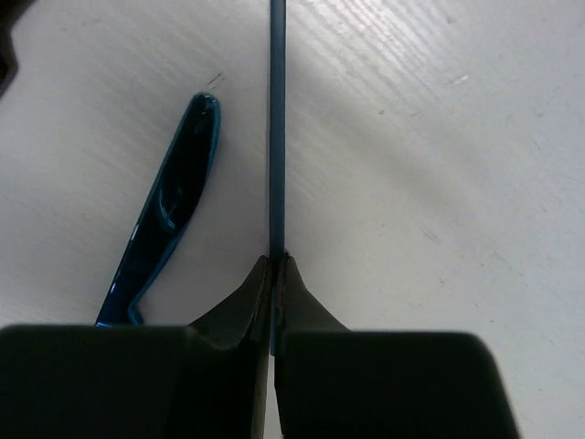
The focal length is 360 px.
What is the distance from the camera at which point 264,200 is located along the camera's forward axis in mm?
137

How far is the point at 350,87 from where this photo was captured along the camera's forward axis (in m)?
0.12

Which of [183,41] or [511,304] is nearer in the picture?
[183,41]

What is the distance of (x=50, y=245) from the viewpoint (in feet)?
0.46

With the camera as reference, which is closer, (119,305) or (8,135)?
(8,135)

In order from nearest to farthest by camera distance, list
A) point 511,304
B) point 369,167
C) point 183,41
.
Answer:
point 183,41 → point 369,167 → point 511,304

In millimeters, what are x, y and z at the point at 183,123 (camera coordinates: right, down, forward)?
(-37, -35, 121)

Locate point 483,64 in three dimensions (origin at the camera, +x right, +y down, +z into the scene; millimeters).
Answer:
(65, -55, 120)

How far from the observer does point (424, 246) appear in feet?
0.49

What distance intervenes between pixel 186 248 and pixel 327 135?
2.79 inches

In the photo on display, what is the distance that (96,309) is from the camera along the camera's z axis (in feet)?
0.51

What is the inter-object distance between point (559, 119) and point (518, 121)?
1.6 centimetres

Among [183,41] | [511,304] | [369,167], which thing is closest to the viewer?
[183,41]

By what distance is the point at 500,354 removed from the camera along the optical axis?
18.3 centimetres

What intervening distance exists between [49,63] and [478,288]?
0.615ft

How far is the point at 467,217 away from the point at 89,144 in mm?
146

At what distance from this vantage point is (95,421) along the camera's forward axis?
2.9 centimetres

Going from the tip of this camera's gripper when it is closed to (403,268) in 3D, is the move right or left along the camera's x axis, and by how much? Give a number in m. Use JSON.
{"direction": "right", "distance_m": 0.054}

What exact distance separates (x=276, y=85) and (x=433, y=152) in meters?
0.06

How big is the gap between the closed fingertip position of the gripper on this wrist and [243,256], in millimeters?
15

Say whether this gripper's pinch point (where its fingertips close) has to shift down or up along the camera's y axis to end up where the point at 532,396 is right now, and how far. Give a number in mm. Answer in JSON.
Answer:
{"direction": "down", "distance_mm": 80}

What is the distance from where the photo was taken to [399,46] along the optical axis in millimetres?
116

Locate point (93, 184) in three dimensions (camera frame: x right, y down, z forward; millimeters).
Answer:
(-73, -15, 130)

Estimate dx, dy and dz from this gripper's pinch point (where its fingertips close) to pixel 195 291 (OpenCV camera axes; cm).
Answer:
(-3.6, 1.2, 0.4)

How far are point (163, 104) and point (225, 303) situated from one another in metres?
0.07

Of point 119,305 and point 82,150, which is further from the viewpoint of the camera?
point 119,305

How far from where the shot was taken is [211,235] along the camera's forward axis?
142 mm
